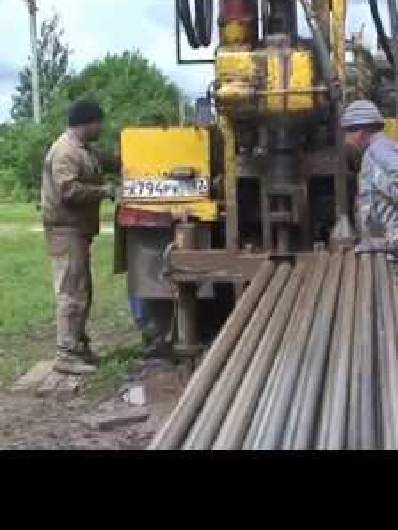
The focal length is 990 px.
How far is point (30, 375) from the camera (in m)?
6.852
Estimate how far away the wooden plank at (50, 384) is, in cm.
651.8
